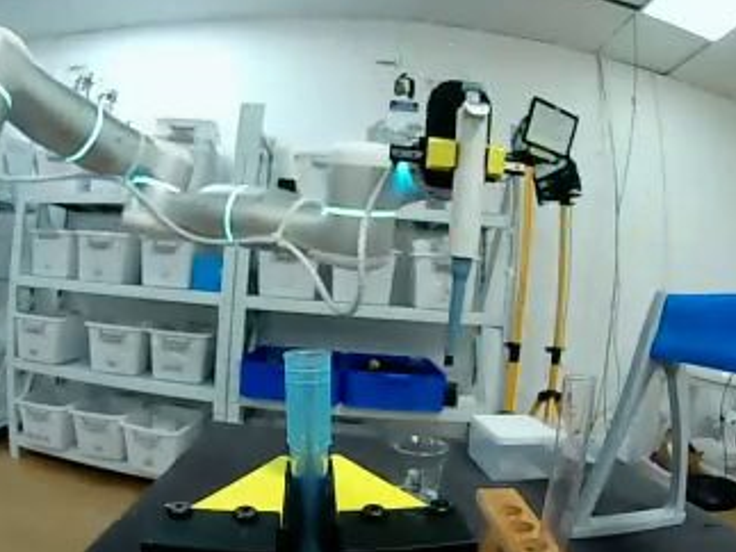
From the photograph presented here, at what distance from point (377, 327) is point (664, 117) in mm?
2376

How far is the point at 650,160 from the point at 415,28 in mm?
1681

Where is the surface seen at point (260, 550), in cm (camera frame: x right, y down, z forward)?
(-1.7, 4.8, 7.2)

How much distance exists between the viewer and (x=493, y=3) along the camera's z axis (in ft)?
7.61

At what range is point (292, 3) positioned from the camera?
8.016 feet

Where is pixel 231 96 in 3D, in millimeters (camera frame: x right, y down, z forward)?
(-759, -1028, 2533)

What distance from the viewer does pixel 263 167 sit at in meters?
2.33

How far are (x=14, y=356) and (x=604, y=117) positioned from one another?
141.70 inches

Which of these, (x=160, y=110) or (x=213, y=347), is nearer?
(x=213, y=347)

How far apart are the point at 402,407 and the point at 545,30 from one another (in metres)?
2.30

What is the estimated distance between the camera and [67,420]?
1906 millimetres

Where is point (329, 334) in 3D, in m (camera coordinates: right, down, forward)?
(-0.202, 0.304, 2.509)

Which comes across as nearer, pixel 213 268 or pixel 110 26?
pixel 213 268

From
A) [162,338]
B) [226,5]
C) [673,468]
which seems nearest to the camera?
[673,468]

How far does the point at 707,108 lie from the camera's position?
2.69m

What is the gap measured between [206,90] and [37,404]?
195.7 centimetres

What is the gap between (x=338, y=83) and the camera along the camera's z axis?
8.408 feet

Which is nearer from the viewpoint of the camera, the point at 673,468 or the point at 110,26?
the point at 673,468

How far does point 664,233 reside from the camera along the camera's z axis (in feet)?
8.60

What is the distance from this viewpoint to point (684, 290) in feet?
8.55

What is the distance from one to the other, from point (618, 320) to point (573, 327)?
1.078 ft

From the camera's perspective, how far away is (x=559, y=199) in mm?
2150

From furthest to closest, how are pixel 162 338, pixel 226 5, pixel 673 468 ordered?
pixel 226 5
pixel 162 338
pixel 673 468
